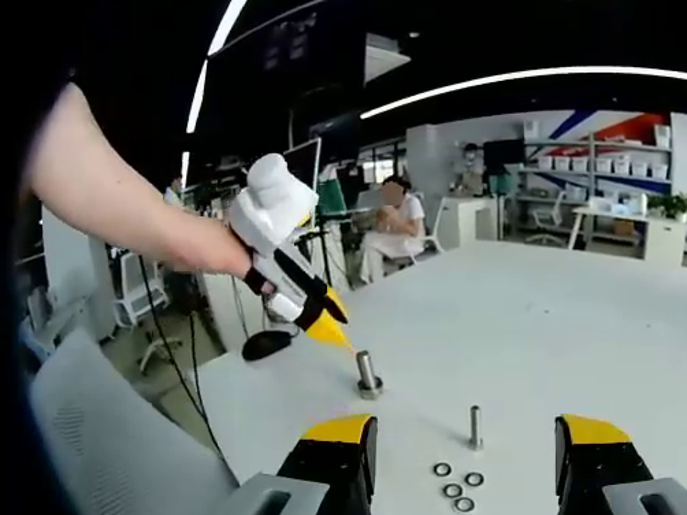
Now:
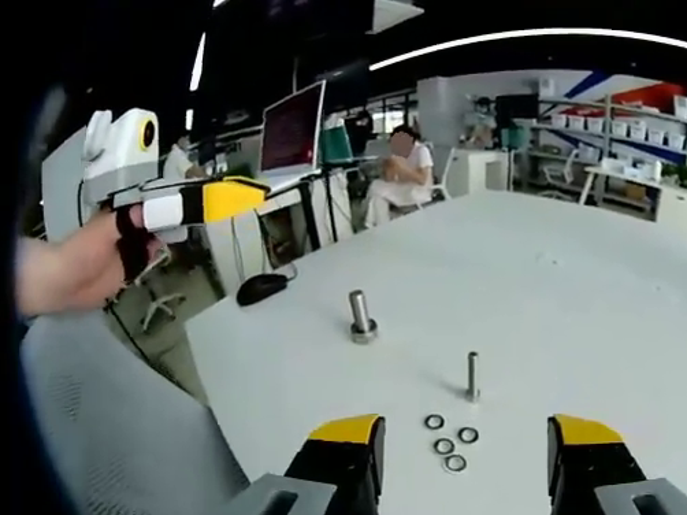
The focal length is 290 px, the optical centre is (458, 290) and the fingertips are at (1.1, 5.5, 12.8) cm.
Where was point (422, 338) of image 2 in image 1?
[425, 393]
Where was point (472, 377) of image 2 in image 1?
[475, 428]
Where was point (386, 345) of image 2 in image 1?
[392, 400]
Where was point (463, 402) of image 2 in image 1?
[467, 450]
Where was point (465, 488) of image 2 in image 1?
out of view
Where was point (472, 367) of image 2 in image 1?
[475, 419]
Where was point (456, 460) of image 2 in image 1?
[464, 502]
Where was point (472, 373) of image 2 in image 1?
[475, 424]
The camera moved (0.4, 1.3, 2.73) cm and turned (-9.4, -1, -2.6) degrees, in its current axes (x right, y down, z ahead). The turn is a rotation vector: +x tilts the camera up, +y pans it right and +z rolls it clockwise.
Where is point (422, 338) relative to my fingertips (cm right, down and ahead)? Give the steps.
In image 1: (425, 393)
Lens distortion: small
With the camera's turn undone = (425, 393) rotated by (9.4, 1, 2.6) degrees = (428, 340)
Disparity in x = 428 − 422 = 6 px, too small to triangulate
Depth ≈ 36.7 cm
Right of the camera ≈ -4.7 cm
Down from the camera ≈ 6.2 cm
From the fingertips = (right, down, depth) − fingertips = (-4.7, 6.2, 36.7) − (1.1, 5.5, 12.8) = (-5.8, 0.7, 23.9) cm
Between the fingers? no
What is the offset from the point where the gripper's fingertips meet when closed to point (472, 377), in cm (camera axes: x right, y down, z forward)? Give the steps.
In image 1: (475, 428)
Lens distortion: small
With the camera's turn undone = (475, 428) rotated by (9.4, 1, 2.6) degrees = (474, 374)
Disparity in y = 374 − 377 = -3 px, too small to triangulate
Depth ≈ 26.5 cm
Right of the camera ≈ 1.3 cm
Down from the camera ≈ 8.2 cm
From the fingertips = (right, down, depth) − fingertips = (1.3, 8.2, 26.5) − (1.1, 5.5, 12.8) = (0.2, 2.7, 13.7) cm
Between the fingers? no
